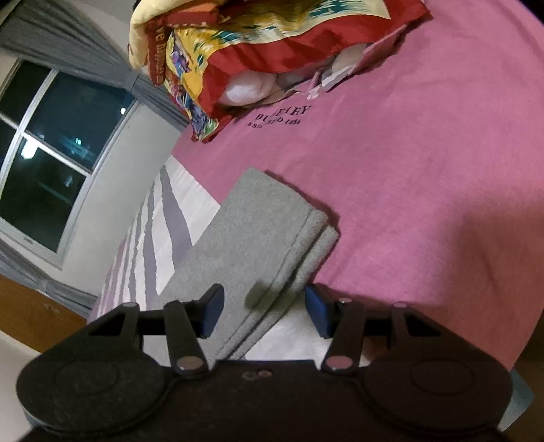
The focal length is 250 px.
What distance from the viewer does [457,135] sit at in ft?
0.369

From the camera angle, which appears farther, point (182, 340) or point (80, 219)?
point (80, 219)

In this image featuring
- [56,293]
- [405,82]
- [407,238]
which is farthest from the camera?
[56,293]

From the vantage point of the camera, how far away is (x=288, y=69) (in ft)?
1.069

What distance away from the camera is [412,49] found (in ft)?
0.542

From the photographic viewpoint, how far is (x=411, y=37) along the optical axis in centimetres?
17.2

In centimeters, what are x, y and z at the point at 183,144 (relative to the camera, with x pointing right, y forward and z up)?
(-34.8, 95.4, 36.0)

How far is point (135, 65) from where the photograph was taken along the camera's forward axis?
1.941ft

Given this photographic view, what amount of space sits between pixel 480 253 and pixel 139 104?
2.227 m

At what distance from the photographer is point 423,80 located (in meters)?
0.146

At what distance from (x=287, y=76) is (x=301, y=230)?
12.35 inches

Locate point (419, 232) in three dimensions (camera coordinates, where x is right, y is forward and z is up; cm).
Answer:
(7.9, 11.5, 0.0)

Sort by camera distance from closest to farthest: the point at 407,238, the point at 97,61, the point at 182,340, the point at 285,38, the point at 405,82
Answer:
the point at 182,340 → the point at 407,238 → the point at 405,82 → the point at 285,38 → the point at 97,61

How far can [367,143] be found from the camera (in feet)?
0.572

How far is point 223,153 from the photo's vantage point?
435 millimetres

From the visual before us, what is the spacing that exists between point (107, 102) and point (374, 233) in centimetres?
226.2

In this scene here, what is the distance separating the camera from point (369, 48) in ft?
0.598

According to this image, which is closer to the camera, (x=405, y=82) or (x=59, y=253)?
(x=405, y=82)

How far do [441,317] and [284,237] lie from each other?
10.9 cm

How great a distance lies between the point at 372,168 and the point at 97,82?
7.549ft

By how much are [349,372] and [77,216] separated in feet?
7.677

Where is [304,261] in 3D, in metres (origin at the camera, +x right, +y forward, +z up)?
(0.023, 0.156, -0.018)

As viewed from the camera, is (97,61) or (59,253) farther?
(59,253)
